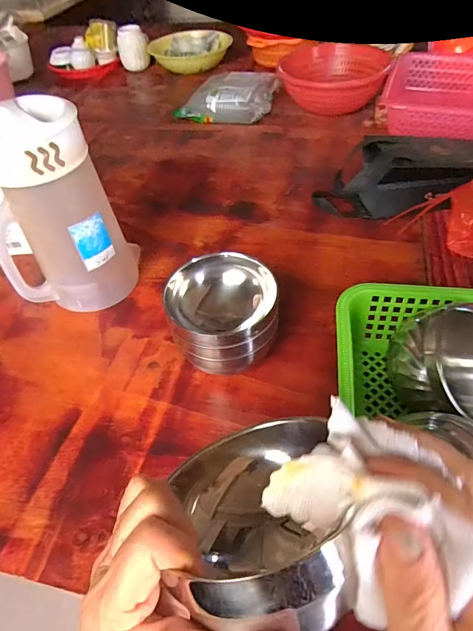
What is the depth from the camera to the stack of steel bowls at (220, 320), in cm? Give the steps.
Edge pixels: (221, 252), (221, 374)
Real span across the line of sight ≈ 14.3 cm
Apparent span = 374 - 252 = 122 px
Focal length ≈ 410 px
Depth = focal length * real span / apparent span = 410 * 14.3 / 122 = 48.1 cm
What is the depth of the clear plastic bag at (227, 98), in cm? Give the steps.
Edge pixels: (175, 111), (270, 111)
Real span across the line of sight ≈ 23.5 cm
Apparent span = 270 - 175 = 95 px
Depth = focal length * real span / apparent span = 410 * 23.5 / 95 = 101.4 cm
